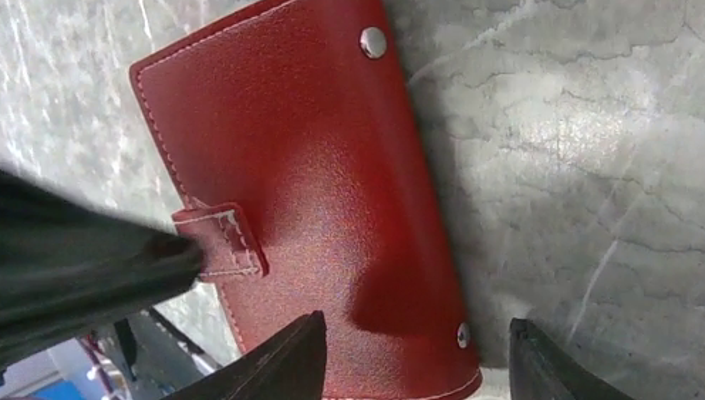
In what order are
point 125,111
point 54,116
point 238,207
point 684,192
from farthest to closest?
point 54,116 > point 125,111 > point 238,207 > point 684,192

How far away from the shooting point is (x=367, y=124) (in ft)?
0.460

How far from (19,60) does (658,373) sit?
0.410 meters

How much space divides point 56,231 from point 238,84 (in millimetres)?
54

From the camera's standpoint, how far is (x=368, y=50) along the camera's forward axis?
138mm

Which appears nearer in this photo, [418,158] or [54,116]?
[418,158]

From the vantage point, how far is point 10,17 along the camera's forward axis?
39.0cm

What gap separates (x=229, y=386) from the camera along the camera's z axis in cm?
9.9

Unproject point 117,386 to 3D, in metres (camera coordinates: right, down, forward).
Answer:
(-0.202, 0.162, 0.553)

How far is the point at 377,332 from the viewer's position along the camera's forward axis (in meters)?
0.155

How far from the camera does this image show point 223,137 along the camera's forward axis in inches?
6.43

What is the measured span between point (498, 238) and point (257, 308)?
0.073 metres

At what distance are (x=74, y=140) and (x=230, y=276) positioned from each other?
0.248 meters

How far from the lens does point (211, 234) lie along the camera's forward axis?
0.172 metres

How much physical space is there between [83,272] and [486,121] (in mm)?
94

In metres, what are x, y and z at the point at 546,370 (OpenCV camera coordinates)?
(0.033, 0.029, 0.099)

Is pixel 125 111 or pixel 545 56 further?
pixel 125 111

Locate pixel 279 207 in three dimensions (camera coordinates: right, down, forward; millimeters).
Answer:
(-18, 2, 160)

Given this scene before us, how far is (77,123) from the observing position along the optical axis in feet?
1.204

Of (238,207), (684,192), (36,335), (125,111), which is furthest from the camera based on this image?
(125,111)

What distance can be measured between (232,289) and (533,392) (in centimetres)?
10.3

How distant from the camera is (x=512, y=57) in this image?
0.123 m

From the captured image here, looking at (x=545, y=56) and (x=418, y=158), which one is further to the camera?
(x=418, y=158)
